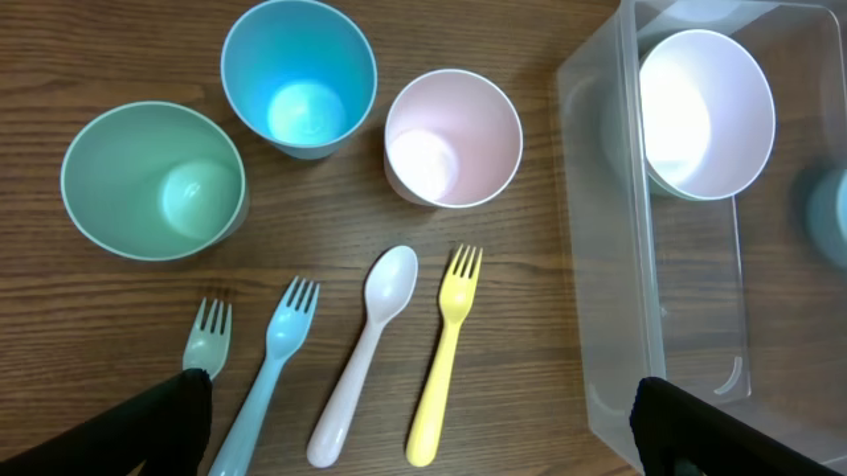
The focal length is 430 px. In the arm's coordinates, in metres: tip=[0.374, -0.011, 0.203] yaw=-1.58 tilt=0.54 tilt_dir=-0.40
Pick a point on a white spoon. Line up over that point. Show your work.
White spoon: at (389, 286)
Where the gripper would land: (357, 298)
Offset right in the picture ≈ 0.021 m
Offset up in the picture ≈ 0.009 m
Picture right, in the arm's axes = (cos(yaw), sin(yaw)) = (cos(-1.58), sin(-1.58)) = (-0.009, -1.000)
Picture up, in the arm's axes = (-sin(yaw), cos(yaw)) = (1.000, -0.009)
Move = offset right · picture right + offset up · picture up = 0.021 · (-0.009, -1.000) + 0.009 · (1.000, -0.009) = (0.009, -0.021) m
New position = tip + move = (0.374, -0.011) + (0.009, -0.021) = (0.383, -0.032) m
Length of the move = √(0.009² + (-0.021)²) = 0.023 m
Lined up already (within 0.02 m)? 0.023 ≥ 0.02, so no
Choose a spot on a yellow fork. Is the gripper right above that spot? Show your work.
Yellow fork: at (463, 271)
Where the gripper would land: (357, 298)
Offset right in the picture ≈ 0.077 m
Offset up in the picture ≈ 0.019 m
Picture right, in the arm's axes = (cos(yaw), sin(yaw)) = (cos(-1.58), sin(-1.58)) = (-0.009, -1.000)
Picture up, in the arm's axes = (-sin(yaw), cos(yaw)) = (1.000, -0.009)
Move = offset right · picture right + offset up · picture up = 0.077 · (-0.009, -1.000) + 0.019 · (1.000, -0.009) = (0.018, -0.077) m
New position = tip + move = (0.374, -0.011) + (0.018, -0.077) = (0.392, -0.088) m
Length of the move = √(0.018² + (-0.077)²) = 0.079 m
Lined up (within 0.02 m)? 0.079 ≥ 0.02, so no
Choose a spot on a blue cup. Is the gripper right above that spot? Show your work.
Blue cup: at (298, 64)
Where the gripper would land: (357, 298)
Offset right in the picture ≈ -0.041 m
Offset up in the picture ≈ 0.151 m
Picture right, in the arm's axes = (cos(yaw), sin(yaw)) = (cos(-1.58), sin(-1.58)) = (-0.009, -1.000)
Picture up, in the arm's axes = (-sin(yaw), cos(yaw)) = (1.000, -0.009)
Move = offset right · picture right + offset up · picture up = -0.041 · (-0.009, -1.000) + 0.151 · (1.000, -0.009) = (0.151, 0.040) m
New position = tip + move = (0.374, -0.011) + (0.151, 0.040) = (0.525, 0.029) m
Length of the move = √(0.151² + 0.040²) = 0.156 m
Lined up (within 0.02 m)? 0.156 ≥ 0.02, so no
